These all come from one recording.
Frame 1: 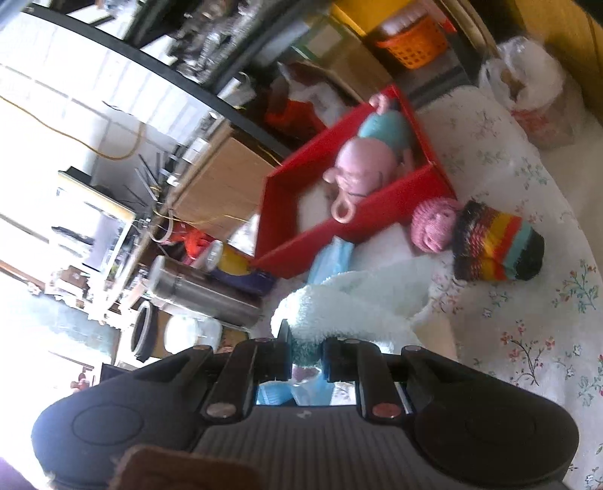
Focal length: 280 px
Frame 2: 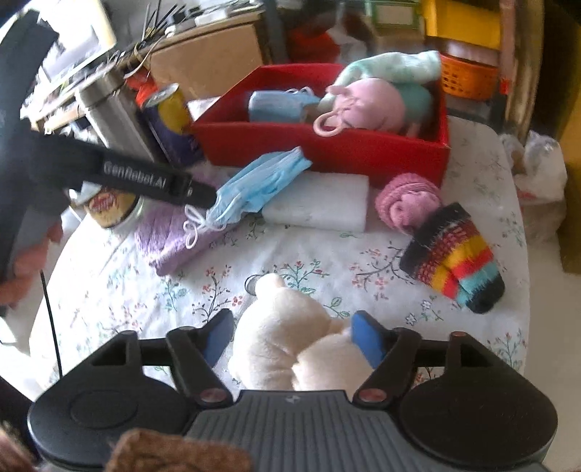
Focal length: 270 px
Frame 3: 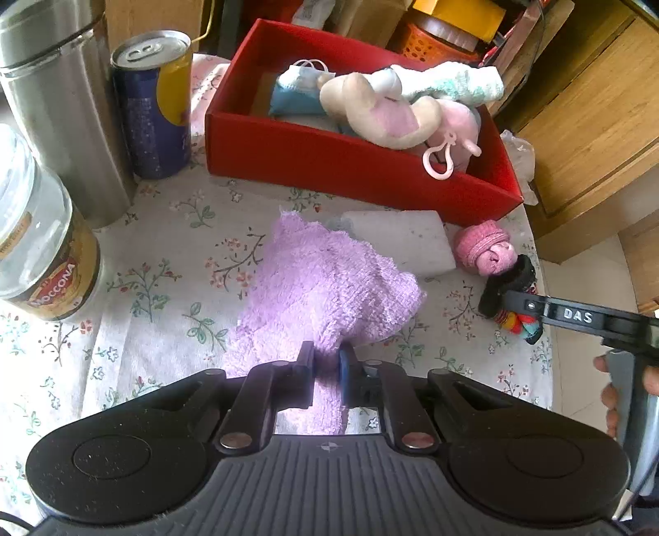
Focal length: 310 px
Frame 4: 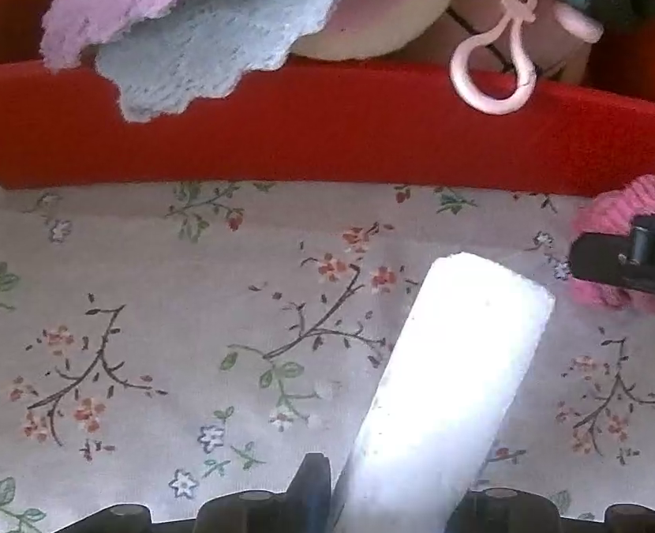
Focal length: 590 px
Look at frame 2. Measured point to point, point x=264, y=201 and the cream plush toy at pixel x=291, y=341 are 16cm apart.
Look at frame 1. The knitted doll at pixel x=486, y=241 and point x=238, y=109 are 67cm apart.
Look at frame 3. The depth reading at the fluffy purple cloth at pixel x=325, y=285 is 16cm.
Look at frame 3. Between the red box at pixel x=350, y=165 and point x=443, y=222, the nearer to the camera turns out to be the red box at pixel x=350, y=165.
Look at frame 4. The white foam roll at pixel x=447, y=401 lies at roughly 10cm from the camera.
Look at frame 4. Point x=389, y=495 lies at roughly 10cm from the camera.
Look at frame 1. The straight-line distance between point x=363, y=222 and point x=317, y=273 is 8cm.
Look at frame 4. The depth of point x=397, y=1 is 15cm.
